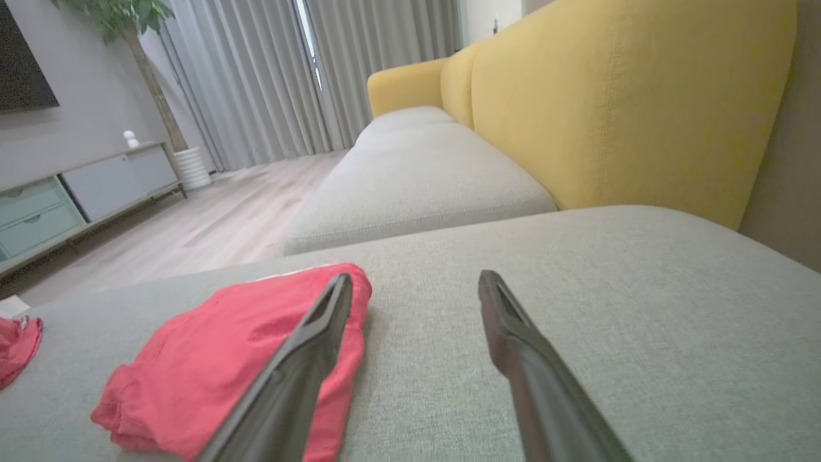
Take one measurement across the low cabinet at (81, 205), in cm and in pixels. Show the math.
Real span ≈ 36.1 cm
Opposite edges: (65, 170), (91, 228)
Span in pixels = √((91 − 65)² + (228 − 170)²) = 64 px
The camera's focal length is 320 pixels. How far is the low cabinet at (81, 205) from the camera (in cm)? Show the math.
Depth = focal length × real span ÷ span in pixels = 320 × 36.1 ÷ 64 = 180.5 cm
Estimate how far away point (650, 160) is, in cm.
50.0
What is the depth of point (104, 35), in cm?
240.0
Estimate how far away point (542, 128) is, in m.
0.675
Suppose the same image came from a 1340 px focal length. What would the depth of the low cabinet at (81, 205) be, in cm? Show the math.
Depth = focal length × real span ÷ span in pixels = 1340 × 36.1 ÷ 64 = 755.8 cm
